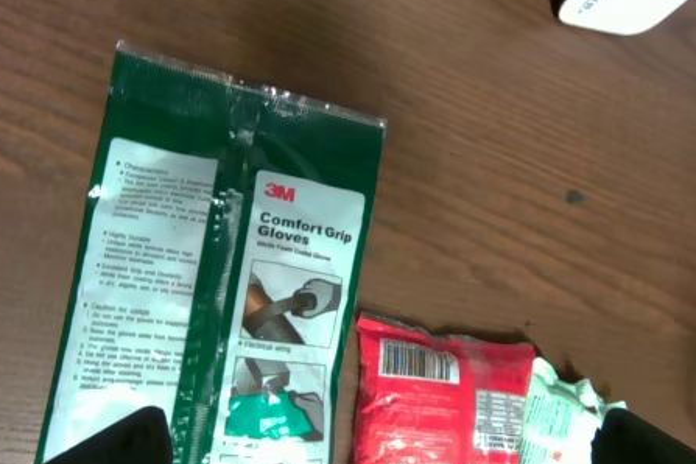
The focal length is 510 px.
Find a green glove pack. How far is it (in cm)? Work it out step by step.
Pixel: (235, 176)
Edges: (73, 275), (348, 328)
Apparent span = √((348 − 73)² + (328 − 275)²) = 280 px
Physical span ≈ 13.3 cm
Distance from the camera = focal length × physical span ÷ apparent span = 510 × 13.3 ÷ 280 = 24.2 cm
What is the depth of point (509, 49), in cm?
34.4
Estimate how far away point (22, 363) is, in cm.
22.5
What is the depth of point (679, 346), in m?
0.38
